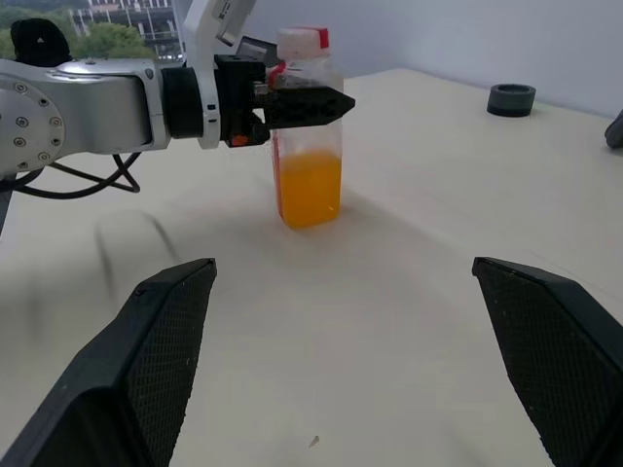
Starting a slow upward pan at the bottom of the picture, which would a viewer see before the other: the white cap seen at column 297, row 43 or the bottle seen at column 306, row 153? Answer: The bottle
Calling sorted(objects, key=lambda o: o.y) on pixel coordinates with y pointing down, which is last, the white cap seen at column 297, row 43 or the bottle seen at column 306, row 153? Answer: The bottle
